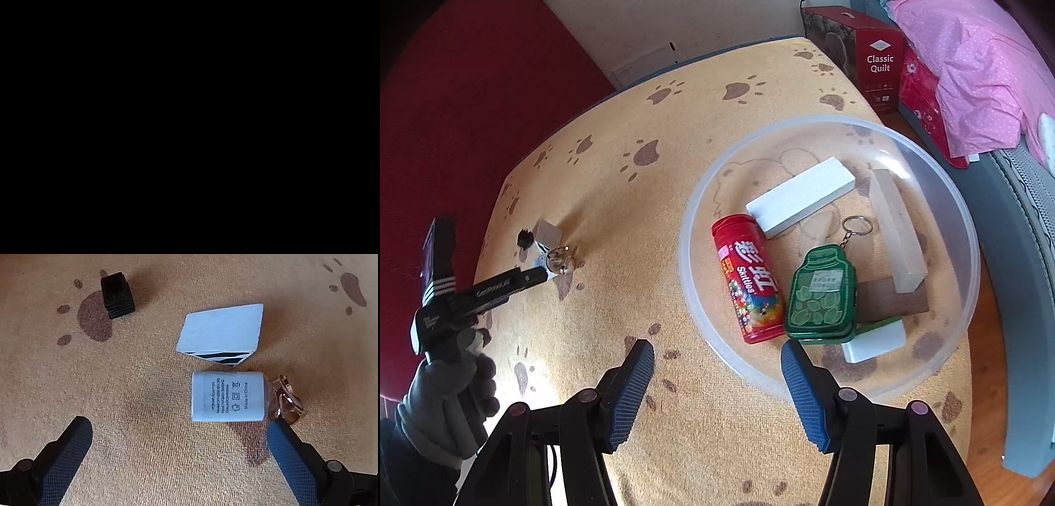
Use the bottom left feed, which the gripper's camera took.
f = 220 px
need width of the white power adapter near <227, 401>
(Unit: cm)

roughly 2.9 centimetres

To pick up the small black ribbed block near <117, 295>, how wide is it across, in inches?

roughly 0.8 inches

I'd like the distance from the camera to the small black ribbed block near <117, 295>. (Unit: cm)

roughly 13.9 centimetres

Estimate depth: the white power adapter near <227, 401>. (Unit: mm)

roughly 121 millimetres

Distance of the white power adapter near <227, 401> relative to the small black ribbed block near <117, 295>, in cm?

roughly 9.7 centimetres

